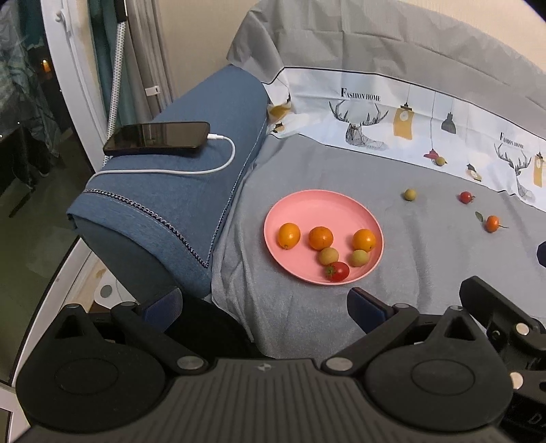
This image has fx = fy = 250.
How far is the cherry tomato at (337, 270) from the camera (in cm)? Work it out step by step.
Physical size: about 3.7 cm
Endpoints: (325, 274), (349, 268)
Apparent size = sqrt((349 - 325)^2 + (274 - 268)^2) = 25 px
Distance = focal length * physical size / apparent size = 250 * 3.7 / 25 = 37.0 cm
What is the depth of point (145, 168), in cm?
30.2
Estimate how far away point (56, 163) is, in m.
1.218
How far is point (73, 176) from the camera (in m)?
0.989
